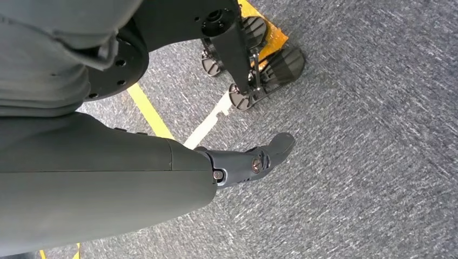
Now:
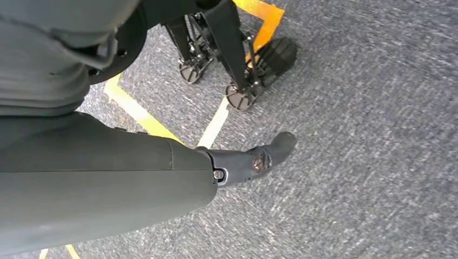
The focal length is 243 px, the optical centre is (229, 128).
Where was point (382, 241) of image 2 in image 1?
out of view
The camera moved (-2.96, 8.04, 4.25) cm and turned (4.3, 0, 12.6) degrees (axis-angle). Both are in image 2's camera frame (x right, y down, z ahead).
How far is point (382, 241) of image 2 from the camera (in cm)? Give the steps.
Same point in image 1: out of view, so can't triangulate
Depth by eye ≈ 49.2 cm
